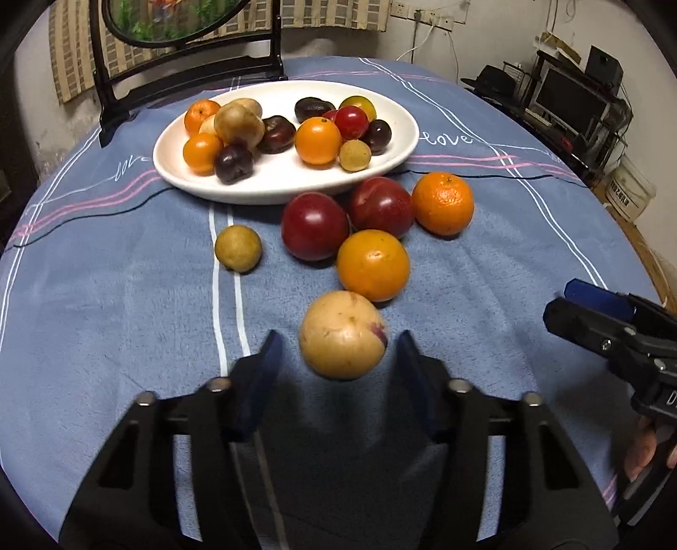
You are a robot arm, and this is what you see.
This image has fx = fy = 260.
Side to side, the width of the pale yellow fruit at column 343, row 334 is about 3.7 centimetres.
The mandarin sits 15.5 centimetres from the camera.
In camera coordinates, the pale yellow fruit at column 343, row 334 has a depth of 10.2 centimetres.
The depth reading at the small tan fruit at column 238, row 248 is 13.4 centimetres.
